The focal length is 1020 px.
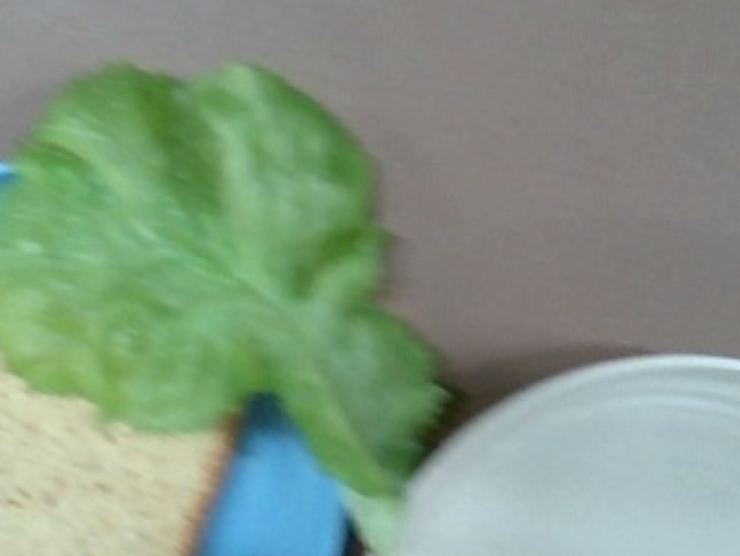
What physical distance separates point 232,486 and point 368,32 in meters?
0.156

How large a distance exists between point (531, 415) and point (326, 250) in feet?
0.271

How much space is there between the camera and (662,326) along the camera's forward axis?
34.5 cm

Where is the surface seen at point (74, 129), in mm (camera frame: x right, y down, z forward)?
(-87, -44, 294)

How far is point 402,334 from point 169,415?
0.269 ft

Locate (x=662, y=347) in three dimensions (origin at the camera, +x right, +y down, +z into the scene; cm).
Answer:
(9.4, 2.3, 34.6)

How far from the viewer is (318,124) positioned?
0.309m

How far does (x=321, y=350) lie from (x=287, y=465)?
52 millimetres

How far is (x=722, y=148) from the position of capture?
1.119 feet

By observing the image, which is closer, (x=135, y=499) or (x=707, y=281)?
(x=135, y=499)

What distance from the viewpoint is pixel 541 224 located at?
34.1cm

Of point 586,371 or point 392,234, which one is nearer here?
point 586,371

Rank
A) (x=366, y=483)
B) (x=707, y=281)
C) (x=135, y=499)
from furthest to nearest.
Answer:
(x=707, y=281) → (x=135, y=499) → (x=366, y=483)

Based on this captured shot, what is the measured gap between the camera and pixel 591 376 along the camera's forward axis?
0.318 meters

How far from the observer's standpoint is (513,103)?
0.337m

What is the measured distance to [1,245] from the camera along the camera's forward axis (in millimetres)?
287

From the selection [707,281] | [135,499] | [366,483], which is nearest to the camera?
[366,483]

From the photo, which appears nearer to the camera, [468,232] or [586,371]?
[586,371]

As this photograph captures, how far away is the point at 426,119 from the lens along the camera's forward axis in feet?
1.104

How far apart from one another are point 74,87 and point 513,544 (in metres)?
0.205

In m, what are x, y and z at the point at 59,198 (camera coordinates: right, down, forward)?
(-0.093, -0.024, 0.296)

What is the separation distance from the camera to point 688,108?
1.115 feet

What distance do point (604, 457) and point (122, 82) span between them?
0.195m
